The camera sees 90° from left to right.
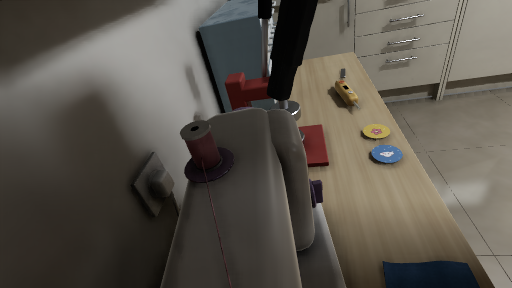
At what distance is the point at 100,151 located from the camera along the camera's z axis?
0.353 meters

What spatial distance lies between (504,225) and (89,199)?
157.9 cm

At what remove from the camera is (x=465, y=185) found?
1.338m

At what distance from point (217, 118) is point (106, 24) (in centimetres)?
23.8

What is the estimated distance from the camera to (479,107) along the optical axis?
1.808 metres

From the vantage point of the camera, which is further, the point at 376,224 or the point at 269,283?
the point at 376,224

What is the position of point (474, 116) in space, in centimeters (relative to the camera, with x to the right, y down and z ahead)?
(149.3, -18.8, 174.5)

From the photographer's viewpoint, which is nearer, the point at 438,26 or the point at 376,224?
the point at 376,224

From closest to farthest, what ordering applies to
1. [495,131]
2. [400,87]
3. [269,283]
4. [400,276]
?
1. [269,283]
2. [400,276]
3. [495,131]
4. [400,87]

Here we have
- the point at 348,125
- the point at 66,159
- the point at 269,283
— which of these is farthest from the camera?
the point at 348,125

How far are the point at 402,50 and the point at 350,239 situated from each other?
1781 millimetres

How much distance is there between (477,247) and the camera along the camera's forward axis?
3.577ft

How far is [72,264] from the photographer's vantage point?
29.7 centimetres

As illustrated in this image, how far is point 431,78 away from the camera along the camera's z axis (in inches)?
73.78

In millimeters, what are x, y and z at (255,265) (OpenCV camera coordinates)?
(0, 78, 164)

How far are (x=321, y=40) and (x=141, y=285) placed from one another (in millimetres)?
1798

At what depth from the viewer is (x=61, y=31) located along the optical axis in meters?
0.313

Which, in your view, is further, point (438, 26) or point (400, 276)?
point (438, 26)

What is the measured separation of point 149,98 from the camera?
18.73 inches

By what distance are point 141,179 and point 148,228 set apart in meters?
0.088

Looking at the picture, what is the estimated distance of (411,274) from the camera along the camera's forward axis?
0.383m

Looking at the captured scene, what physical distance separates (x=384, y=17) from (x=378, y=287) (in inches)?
69.95

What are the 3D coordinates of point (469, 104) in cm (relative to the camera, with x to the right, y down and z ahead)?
(155.2, -28.7, 185.7)
